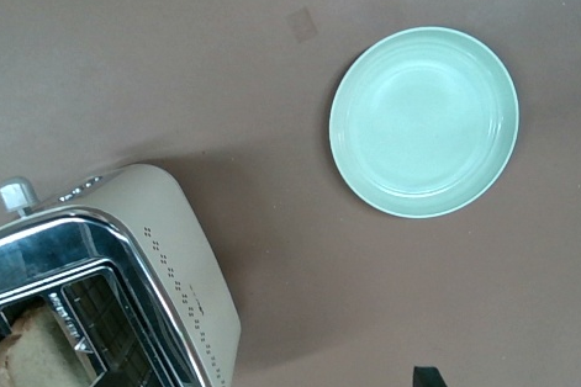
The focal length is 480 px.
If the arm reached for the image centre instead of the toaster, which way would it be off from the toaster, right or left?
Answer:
right
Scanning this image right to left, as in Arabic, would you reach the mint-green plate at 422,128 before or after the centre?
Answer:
before
